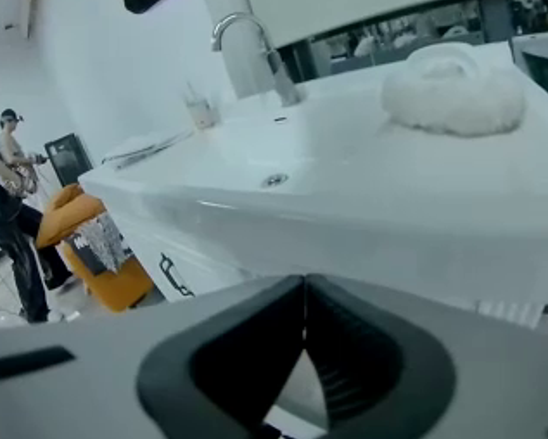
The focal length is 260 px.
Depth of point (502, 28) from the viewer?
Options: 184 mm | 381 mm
381 mm
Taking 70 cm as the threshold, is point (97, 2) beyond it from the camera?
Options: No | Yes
Yes
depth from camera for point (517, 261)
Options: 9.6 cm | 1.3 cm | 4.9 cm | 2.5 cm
9.6 cm
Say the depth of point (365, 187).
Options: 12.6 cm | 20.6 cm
20.6 cm
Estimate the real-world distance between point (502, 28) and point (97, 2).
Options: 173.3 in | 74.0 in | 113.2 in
74.0 in
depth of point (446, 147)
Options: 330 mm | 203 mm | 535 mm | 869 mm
203 mm
